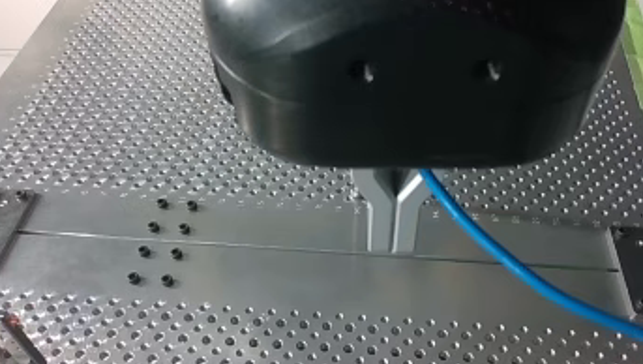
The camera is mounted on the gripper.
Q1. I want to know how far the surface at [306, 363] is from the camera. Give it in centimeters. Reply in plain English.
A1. The range from the camera to the surface at [306, 363] is 46.4 centimeters.

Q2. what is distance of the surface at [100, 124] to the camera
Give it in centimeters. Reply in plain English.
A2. From where the picture was taken, the surface at [100, 124] is about 67.2 centimeters away.

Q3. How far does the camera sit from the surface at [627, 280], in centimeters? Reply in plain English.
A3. From the lens, the surface at [627, 280] is about 50.7 centimeters away.

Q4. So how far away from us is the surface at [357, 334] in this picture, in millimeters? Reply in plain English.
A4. Along the camera's viewing axis, the surface at [357, 334] is 480 millimeters out.

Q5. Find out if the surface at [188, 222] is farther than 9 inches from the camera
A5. Yes

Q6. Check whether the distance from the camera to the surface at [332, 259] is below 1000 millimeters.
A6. Yes

